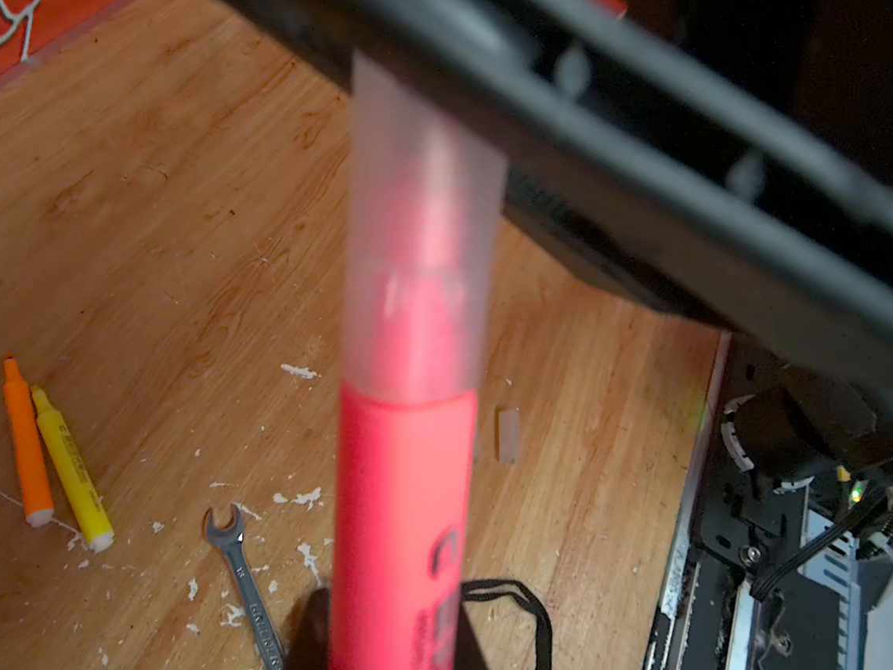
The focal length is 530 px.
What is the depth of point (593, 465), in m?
0.399
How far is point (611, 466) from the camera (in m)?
0.400
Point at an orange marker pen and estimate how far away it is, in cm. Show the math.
Location: (16, 392)
Opposite edges: (10, 356), (42, 525)
Size in pixels = √((42 - 10)² + (525 - 356)²) = 172 px
Actual size ≈ 11.9 cm
Distance from the camera = focal length × actual size / size in pixels = 530 × 11.9 / 172 = 36.7 cm
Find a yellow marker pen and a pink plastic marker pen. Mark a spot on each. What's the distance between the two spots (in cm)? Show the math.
Yellow marker pen: at (69, 463), depth ≈ 34.9 cm
Pink plastic marker pen: at (392, 607), depth ≈ 5.7 cm
Offset across the image ≈ 21.2 cm
Depth offset = 34.9 - 5.7 = 29.2 cm
Total distance = √(offset across the image² + depth offset²) = √(21.2² + 29.2²) = 36.1 cm
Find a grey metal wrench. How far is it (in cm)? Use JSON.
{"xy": [225, 538], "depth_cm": 34.6}
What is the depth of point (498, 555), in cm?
36.2
